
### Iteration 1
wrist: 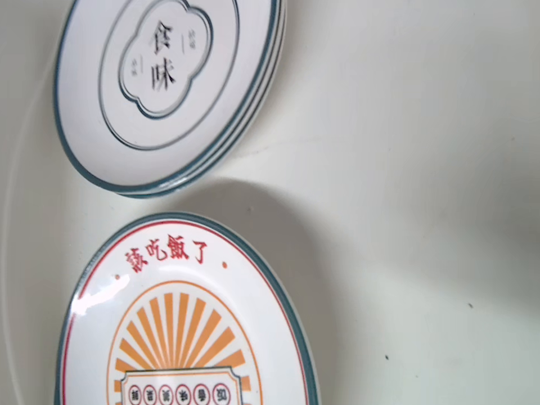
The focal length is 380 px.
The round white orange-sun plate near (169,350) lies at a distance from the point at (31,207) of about 13.7 centimeters.
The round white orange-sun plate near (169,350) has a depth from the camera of 21.0 centimeters.
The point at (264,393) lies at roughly 17.7 centimeters from the camera.

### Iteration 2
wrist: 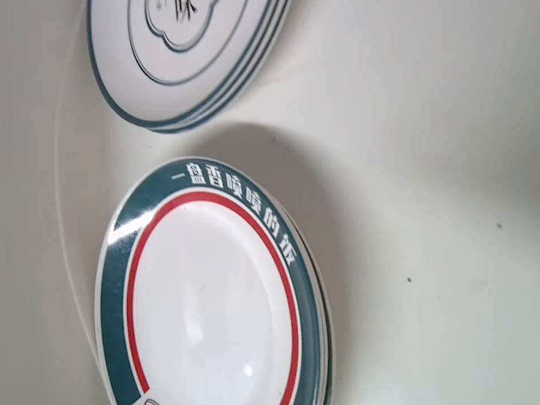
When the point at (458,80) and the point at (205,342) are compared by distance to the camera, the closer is the point at (458,80).
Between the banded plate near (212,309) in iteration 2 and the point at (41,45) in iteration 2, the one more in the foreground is the banded plate near (212,309) in iteration 2.

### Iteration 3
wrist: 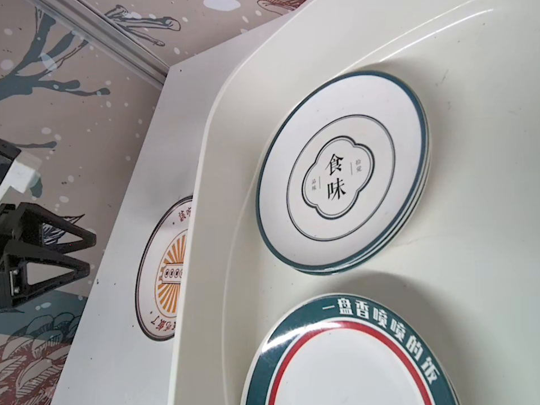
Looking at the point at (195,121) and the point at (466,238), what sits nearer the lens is the point at (466,238).
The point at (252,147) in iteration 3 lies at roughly 42.7 centimeters from the camera.
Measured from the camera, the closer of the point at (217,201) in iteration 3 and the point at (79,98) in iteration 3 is the point at (217,201) in iteration 3.
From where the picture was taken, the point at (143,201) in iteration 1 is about 25.6 centimeters away.
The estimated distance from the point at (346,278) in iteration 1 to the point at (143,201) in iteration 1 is 14.6 centimeters.
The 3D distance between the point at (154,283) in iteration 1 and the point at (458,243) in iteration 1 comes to 16.3 centimeters.
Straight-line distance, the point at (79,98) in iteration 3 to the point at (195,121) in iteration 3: 27.2 centimeters.
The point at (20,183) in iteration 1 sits 25.6 centimeters from the camera.
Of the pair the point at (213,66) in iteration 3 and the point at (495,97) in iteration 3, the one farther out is the point at (213,66) in iteration 3.
